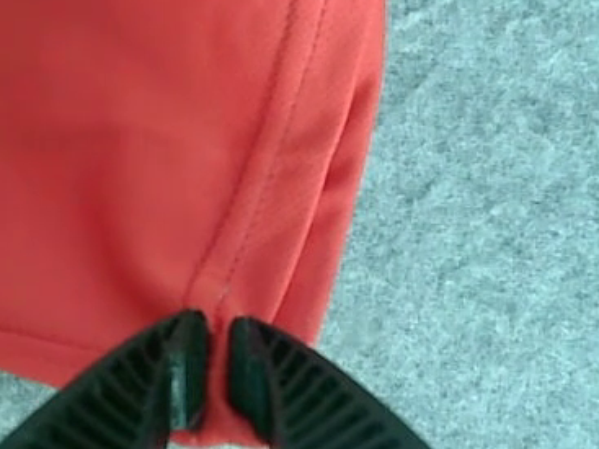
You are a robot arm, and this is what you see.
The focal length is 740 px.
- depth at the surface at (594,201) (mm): 207
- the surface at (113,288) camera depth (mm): 169
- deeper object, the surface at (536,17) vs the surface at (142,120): surface at (536,17)
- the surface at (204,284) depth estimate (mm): 168
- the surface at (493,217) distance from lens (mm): 206
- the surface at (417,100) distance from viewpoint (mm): 199
